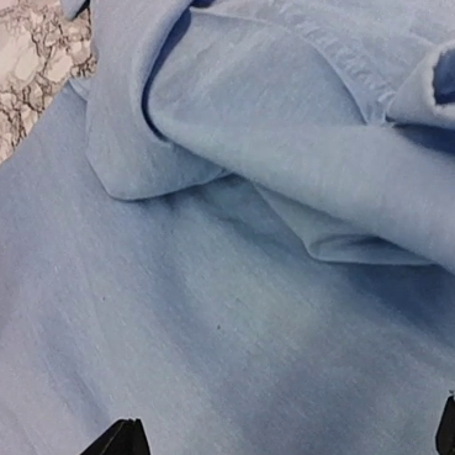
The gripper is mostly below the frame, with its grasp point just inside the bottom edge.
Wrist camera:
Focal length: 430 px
Need to align with the light blue cloth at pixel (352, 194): what's my horizontal and vertical correction? No need to be exact. Don't use digits. Answer: Two centimetres to the right, four centimetres up
how far forward must the claw go to be level with the light blue cloth
No need to be exact. Don't use digits. Answer: Five centimetres
